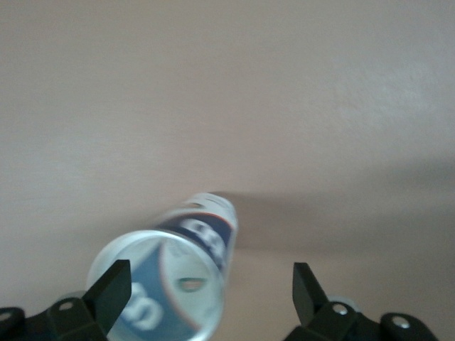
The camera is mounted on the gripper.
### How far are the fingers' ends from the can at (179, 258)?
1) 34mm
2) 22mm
1) 34mm

